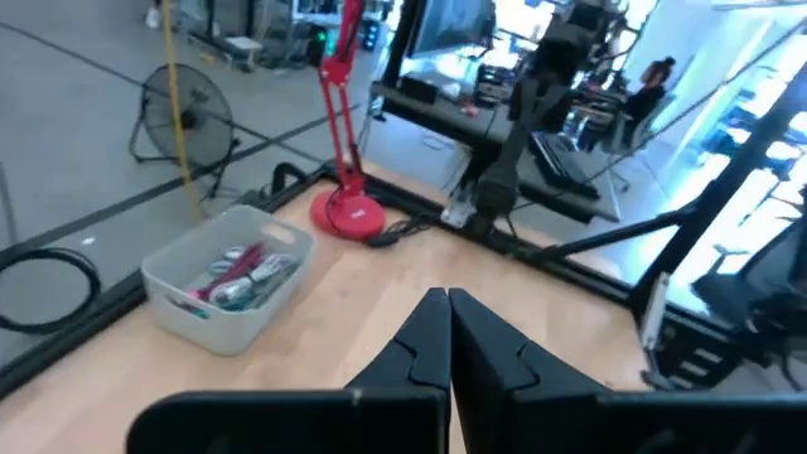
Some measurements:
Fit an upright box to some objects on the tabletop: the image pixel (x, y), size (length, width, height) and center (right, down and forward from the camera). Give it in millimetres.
gray plastic bin: [167, 273]; [202, 165, 81]; [-216, 65, 544] mm

